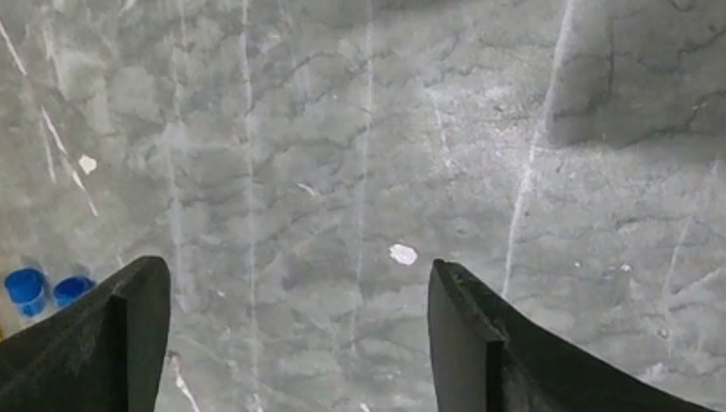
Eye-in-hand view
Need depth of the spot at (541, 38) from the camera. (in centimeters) 15.3 cm.
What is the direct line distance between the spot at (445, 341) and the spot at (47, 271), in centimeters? 22.2 cm.
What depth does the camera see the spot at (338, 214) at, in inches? 8.1 in.
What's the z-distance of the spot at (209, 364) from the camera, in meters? 0.277 m.
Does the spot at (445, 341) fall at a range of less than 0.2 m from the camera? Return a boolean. True
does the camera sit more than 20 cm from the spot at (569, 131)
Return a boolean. False
